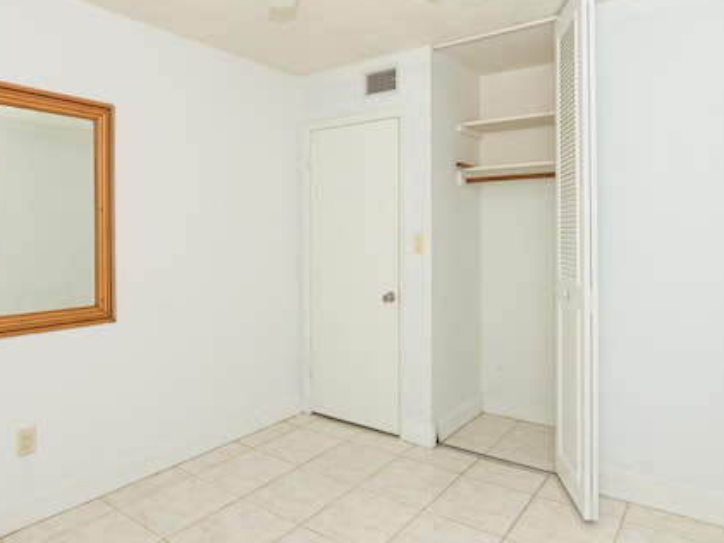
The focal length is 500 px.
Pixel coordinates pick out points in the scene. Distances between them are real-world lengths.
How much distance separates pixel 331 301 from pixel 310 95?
4.87ft

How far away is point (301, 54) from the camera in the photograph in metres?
3.14

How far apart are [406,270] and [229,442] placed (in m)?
1.54

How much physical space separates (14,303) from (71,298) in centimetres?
23

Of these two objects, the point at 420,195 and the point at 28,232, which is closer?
the point at 28,232

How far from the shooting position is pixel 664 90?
7.28ft

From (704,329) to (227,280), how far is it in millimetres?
2614

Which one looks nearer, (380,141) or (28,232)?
(28,232)

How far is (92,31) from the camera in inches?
100

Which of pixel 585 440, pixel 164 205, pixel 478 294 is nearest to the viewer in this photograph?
pixel 585 440

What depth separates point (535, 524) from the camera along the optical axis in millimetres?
2301

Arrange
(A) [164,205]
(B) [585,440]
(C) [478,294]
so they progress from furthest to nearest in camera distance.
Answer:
(C) [478,294]
(A) [164,205]
(B) [585,440]

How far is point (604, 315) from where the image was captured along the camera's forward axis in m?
2.45

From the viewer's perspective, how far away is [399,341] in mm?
3251

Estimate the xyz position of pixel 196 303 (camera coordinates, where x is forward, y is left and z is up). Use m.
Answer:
(3.09, 0.98, -0.18)

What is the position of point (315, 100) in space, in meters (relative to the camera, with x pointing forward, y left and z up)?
(3.55, 0.32, 1.23)

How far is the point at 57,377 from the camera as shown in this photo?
253 centimetres

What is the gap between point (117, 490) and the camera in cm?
275

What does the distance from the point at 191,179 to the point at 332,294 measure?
120 centimetres

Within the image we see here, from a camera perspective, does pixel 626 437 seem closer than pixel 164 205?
Yes

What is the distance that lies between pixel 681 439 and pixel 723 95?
1.57 metres

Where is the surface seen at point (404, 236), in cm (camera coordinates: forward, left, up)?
(317, -28, 23)

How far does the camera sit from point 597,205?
88.8 inches
